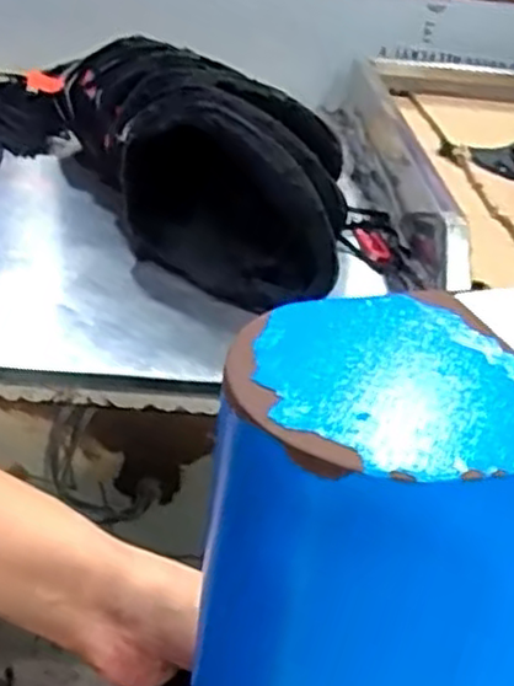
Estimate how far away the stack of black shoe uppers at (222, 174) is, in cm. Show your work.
Endpoints: (61, 94), (345, 226)
True span ~ 27.4 cm
Span in the image = sqrt((345 - 61)**2 + (226 - 94)**2) = 313 px
Focal length ~ 830 px
Distance from the camera = focal length * true span / span in the image = 830 * 27.4 / 313 = 72.7 cm
